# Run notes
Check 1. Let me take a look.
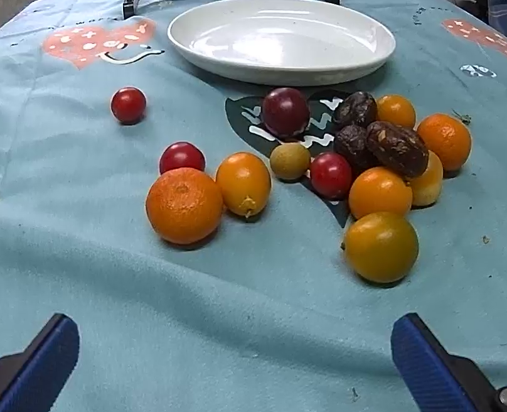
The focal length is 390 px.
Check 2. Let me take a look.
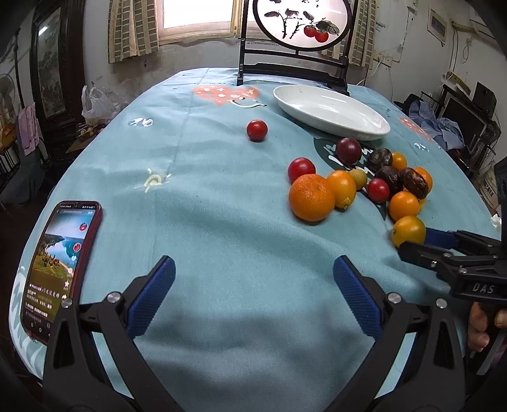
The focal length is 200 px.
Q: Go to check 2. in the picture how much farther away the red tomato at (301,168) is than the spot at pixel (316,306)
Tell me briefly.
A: By about 7.8 centimetres.
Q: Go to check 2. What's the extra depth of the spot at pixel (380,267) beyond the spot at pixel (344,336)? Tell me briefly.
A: About 3.5 centimetres.
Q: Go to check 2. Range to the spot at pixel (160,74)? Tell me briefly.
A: Roughly 96.0 centimetres from the viewpoint.
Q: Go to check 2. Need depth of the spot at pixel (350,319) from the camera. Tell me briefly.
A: Somewhere near 11.2 centimetres.
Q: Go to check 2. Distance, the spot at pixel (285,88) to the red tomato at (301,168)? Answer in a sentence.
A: My estimate is 30.0 centimetres.
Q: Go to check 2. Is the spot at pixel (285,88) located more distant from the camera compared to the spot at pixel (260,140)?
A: yes
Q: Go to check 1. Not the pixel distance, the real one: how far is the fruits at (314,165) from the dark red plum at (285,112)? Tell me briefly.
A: Somewhere around 5.7 centimetres.
